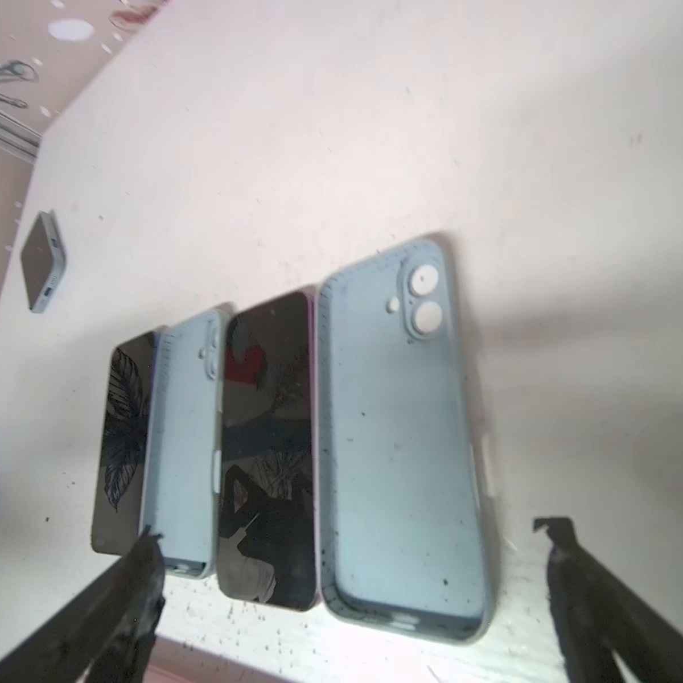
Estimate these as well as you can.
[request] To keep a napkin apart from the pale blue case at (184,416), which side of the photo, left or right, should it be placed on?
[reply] Right
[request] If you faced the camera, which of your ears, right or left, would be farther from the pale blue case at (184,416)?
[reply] Left
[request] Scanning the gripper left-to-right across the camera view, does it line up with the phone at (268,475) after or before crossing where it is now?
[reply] Before
